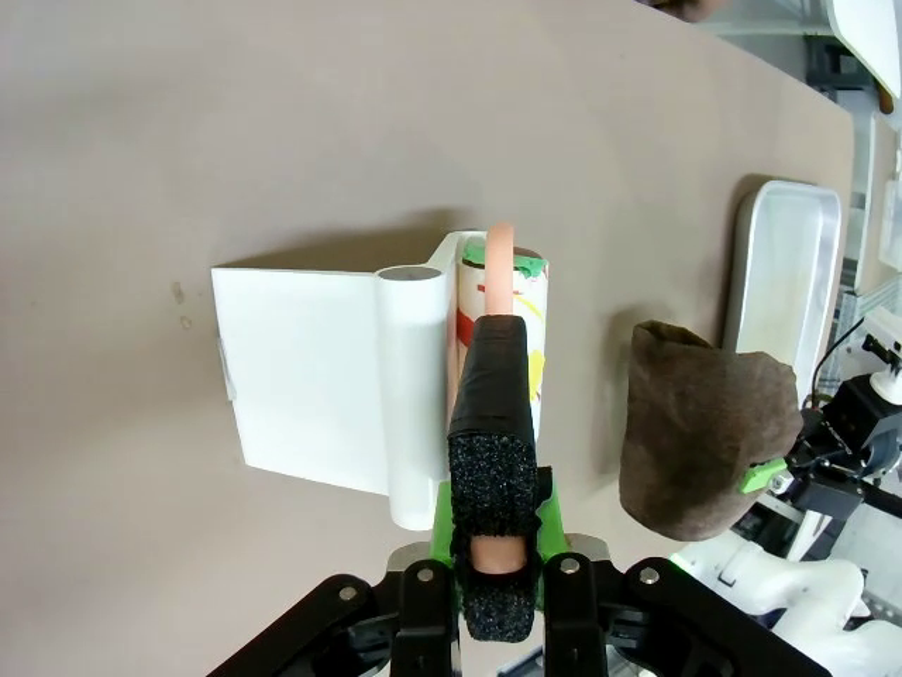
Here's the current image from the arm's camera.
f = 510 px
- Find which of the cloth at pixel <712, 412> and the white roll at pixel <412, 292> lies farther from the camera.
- That's the cloth.
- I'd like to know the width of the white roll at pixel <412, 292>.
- Close to 2.4 cm.
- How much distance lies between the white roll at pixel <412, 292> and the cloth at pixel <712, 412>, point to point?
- Roughly 24.6 cm.
